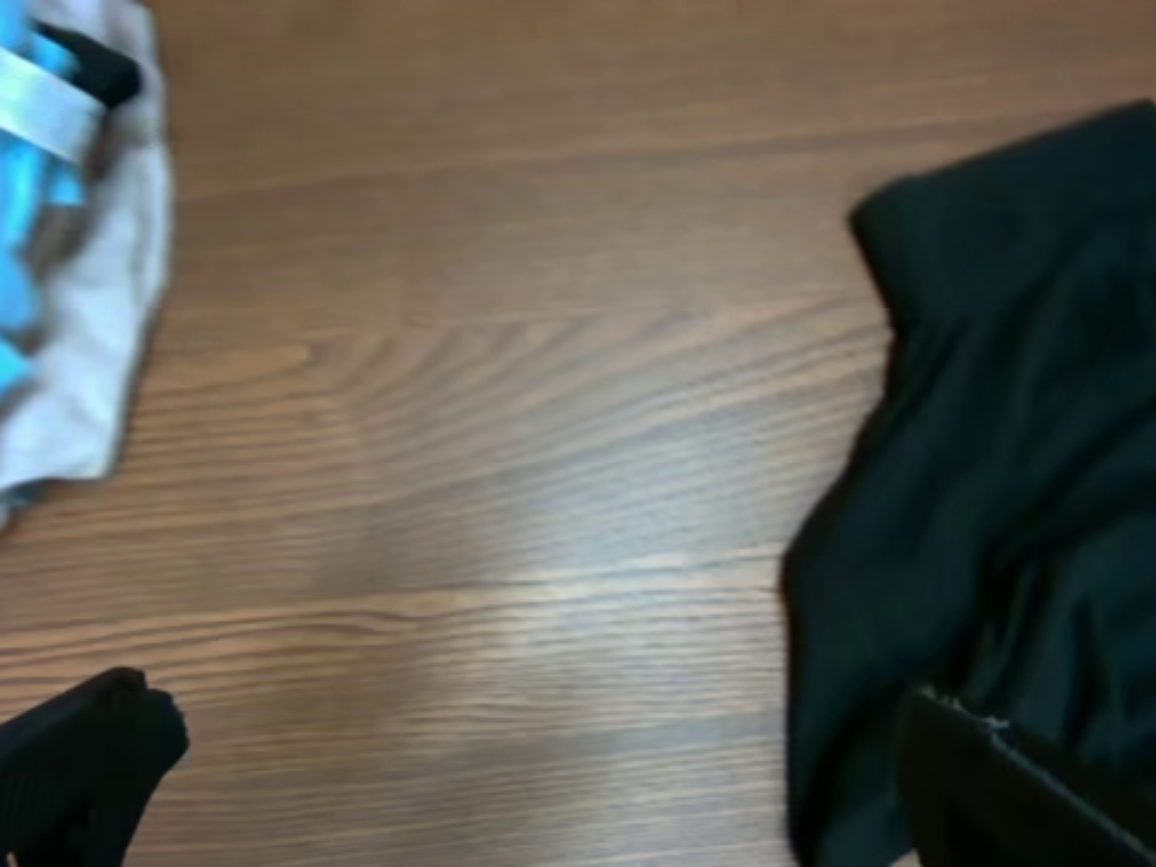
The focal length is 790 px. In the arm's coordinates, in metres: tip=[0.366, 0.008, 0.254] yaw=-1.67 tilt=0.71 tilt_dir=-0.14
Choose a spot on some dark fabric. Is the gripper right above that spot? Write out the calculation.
Dark fabric: at (1044, 557)
Where the gripper would land: (505, 656)
Gap right in the picture ≈ 0.251 m
Gap up in the picture ≈ 0.045 m
Picture right, in the arm's axes = (cos(yaw), sin(yaw)) = (cos(-1.67), sin(-1.67)) = (-0.099, -0.995)
Picture up, in the arm's axes = (-sin(yaw), cos(yaw)) = (0.995, -0.099)
Move = gap right · picture right + gap up · picture up = 0.251 · (-0.099, -0.995) + 0.045 · (0.995, -0.099) = (0.020, -0.254) m
New position = tip + move = (0.366, 0.008) + (0.020, -0.254) = (0.386, -0.246) m
Distance to move = √(0.020² + (-0.254)²) = 0.255 m
Lined up (within 0.02 m)? 0.255 ≥ 0.02, so no
